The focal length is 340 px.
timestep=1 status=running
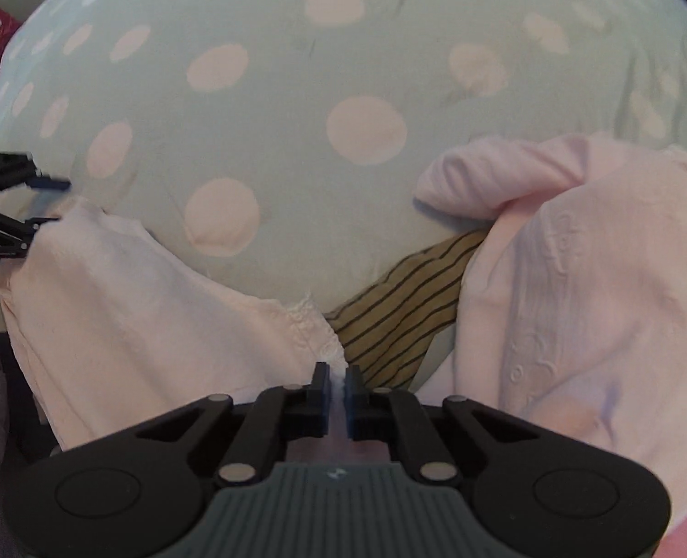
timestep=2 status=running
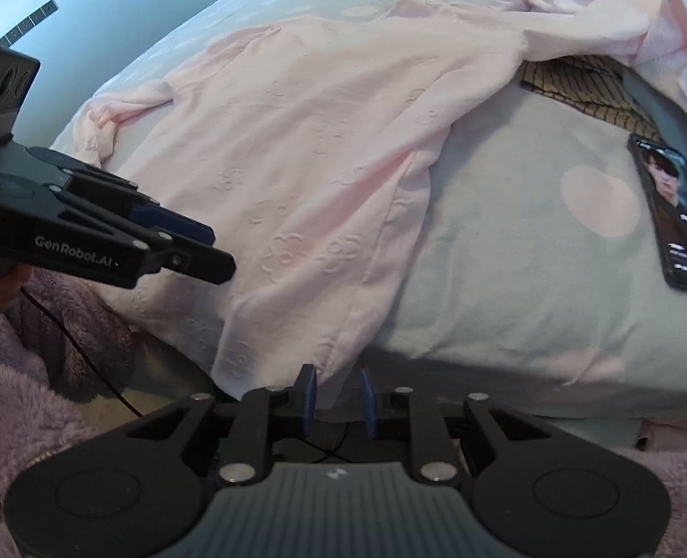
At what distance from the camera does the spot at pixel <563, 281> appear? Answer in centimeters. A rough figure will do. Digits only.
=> 18
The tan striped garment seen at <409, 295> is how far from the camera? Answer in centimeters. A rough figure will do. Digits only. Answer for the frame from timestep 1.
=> 20
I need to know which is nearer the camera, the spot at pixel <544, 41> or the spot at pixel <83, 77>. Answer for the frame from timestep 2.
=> spot at pixel <544, 41>
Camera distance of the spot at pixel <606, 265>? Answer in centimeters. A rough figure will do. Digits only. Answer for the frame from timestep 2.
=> 17
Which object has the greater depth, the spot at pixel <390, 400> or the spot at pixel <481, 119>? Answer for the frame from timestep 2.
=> spot at pixel <481, 119>
